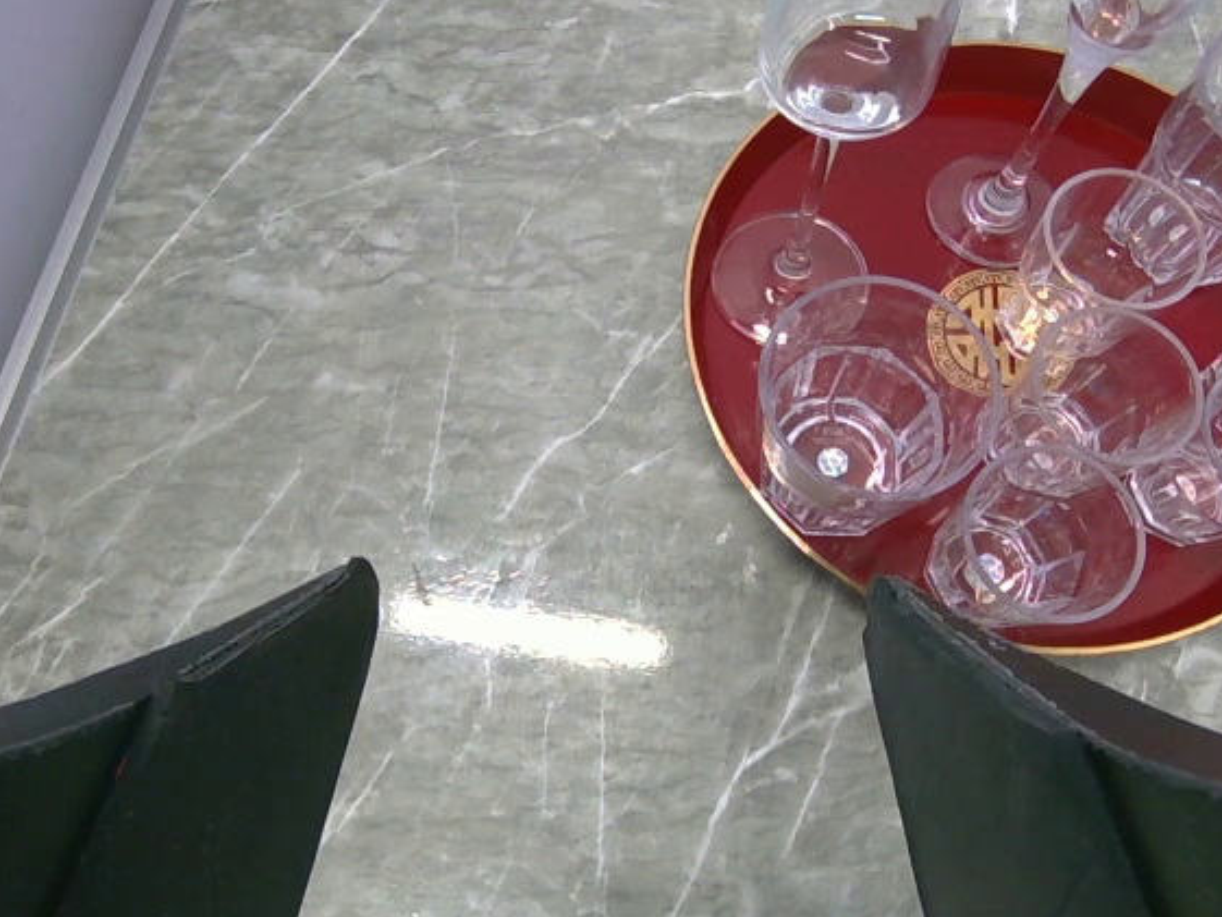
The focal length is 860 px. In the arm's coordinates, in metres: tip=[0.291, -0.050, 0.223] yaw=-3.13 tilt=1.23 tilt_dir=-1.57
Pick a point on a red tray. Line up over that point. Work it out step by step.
Red tray: pixel (992, 90)
Spot straight below the gripper: (619, 707)
Gap right in the image ~ 0.183 m
Gap up in the image ~ 0.310 m
Image right, in the arm's axes = (cos(yaw), sin(yaw)) = (cos(-3.13), sin(-3.13)) = (-1.000, -0.012)
Image up, in the arm's axes = (-sin(yaw), cos(yaw)) = (0.012, -1.000)
Move = gap right * image right + gap up * image up = 0.183 * (-1.000, -0.012) + 0.310 * (0.012, -1.000) = (-0.179, -0.312) m
Target = tip + move = (0.291, -0.050) + (-0.179, -0.312) = (0.112, -0.362) m
Distance to move = sqrt((-0.179)**2 + (-0.312)**2) = 0.360 m
Already lined up (within 0.02 m)? 0.360 >= 0.02, so no
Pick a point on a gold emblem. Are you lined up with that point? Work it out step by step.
Gold emblem: pixel (976, 292)
Spot straight below the gripper: (619, 707)
Gap right in the image ~ 0.165 m
Gap up in the image ~ 0.194 m
Image right, in the arm's axes = (cos(yaw), sin(yaw)) = (cos(-3.13), sin(-3.13)) = (-1.000, -0.012)
Image up, in the arm's axes = (-sin(yaw), cos(yaw)) = (0.012, -1.000)
Move = gap right * image right + gap up * image up = 0.165 * (-1.000, -0.012) + 0.194 * (0.012, -1.000) = (-0.163, -0.196) m
Target = tip + move = (0.291, -0.050) + (-0.163, -0.196) = (0.128, -0.246) m
Distance to move = sqrt((-0.163)**2 + (-0.196)**2) = 0.255 m
Lined up (within 0.02 m)? 0.255 >= 0.02, so no
